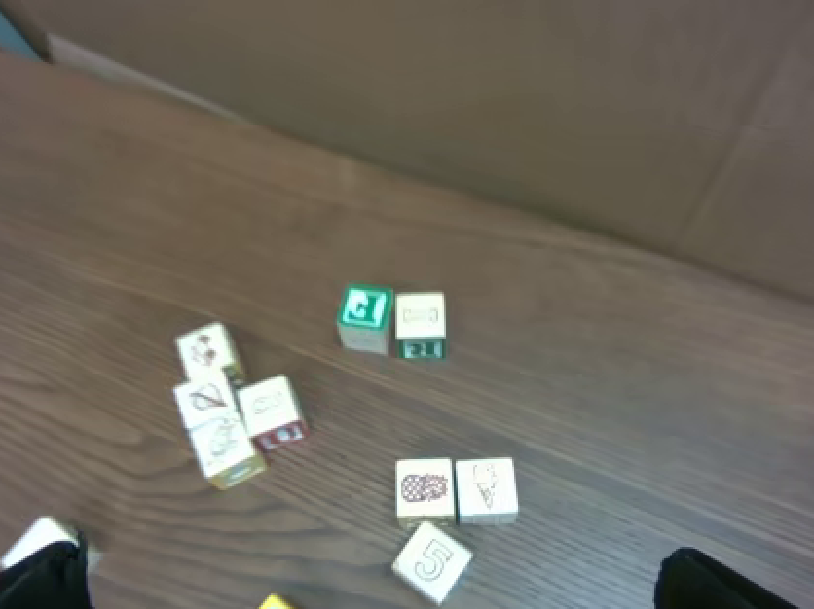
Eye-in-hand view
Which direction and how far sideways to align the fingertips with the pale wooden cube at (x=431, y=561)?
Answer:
20 mm to the right
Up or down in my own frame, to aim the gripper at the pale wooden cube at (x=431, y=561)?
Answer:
down
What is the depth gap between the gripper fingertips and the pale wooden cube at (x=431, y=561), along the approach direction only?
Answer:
171 mm
